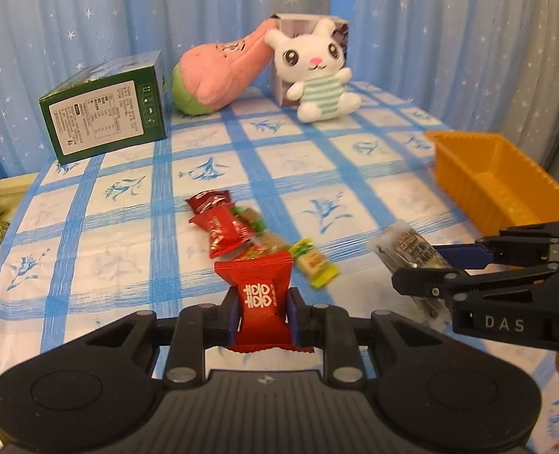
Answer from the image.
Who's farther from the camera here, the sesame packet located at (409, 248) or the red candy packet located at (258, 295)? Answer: The sesame packet
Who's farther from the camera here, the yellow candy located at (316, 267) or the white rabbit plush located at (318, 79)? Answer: The white rabbit plush
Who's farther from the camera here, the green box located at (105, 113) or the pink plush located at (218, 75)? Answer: The pink plush
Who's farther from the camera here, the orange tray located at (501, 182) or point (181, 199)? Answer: The orange tray located at (501, 182)
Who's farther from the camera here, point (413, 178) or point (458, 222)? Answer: Point (413, 178)
